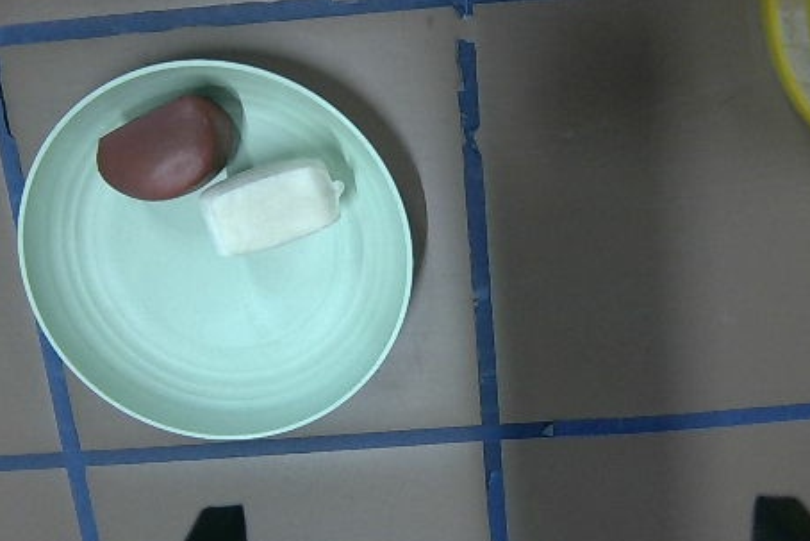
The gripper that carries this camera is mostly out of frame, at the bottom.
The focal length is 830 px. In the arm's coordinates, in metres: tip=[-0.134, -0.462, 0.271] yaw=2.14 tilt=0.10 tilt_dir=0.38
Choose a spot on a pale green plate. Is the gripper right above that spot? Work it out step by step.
Pale green plate: pixel (207, 345)
Spot straight below the gripper: (466, 222)
Error right in the image ≈ -0.142 m
Error up in the image ≈ -0.065 m
Image right, in the arm's axes = (cos(yaw), sin(yaw)) = (cos(2.14), sin(2.14)) = (-0.539, 0.842)
Image up, in the arm's axes = (-sin(yaw), cos(yaw)) = (-0.842, -0.539)
Move = error right * image right + error up * image up = -0.142 * (-0.539, 0.842) + (-0.065) * (-0.842, -0.539) = (0.131, -0.085) m
Goal = tip + move = (-0.134, -0.462) + (0.131, -0.085) = (-0.003, -0.547) m
Distance to move = sqrt(0.131^2 + (-0.085)^2) = 0.156 m
Lined up (within 0.02 m)? 0.156 >= 0.02, so no
